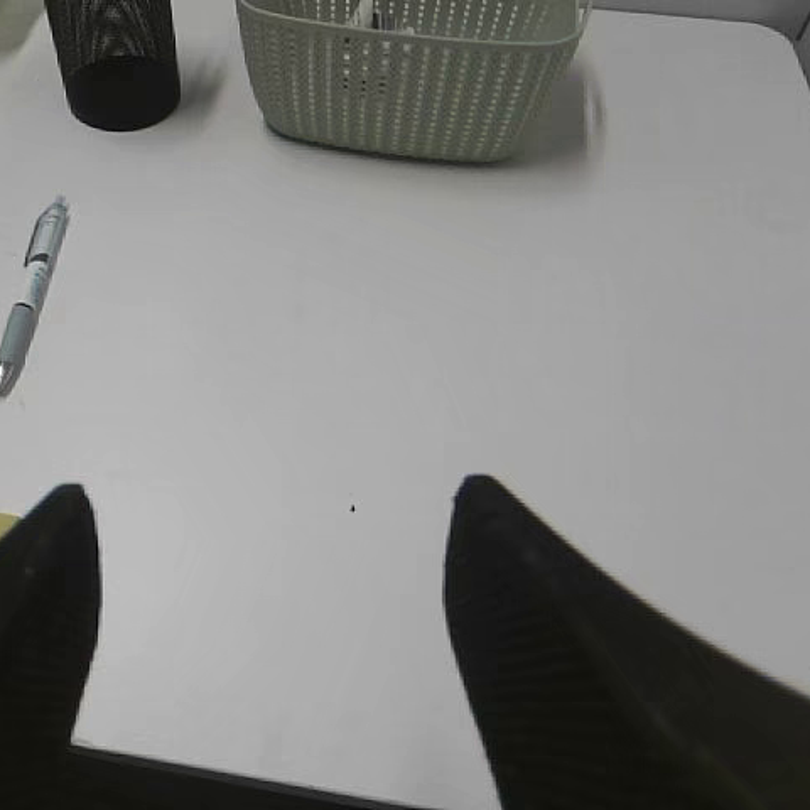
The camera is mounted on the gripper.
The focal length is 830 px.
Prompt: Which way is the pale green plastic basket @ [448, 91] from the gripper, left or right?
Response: right

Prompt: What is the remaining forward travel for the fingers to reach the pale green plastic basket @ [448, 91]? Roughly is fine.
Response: 37 cm

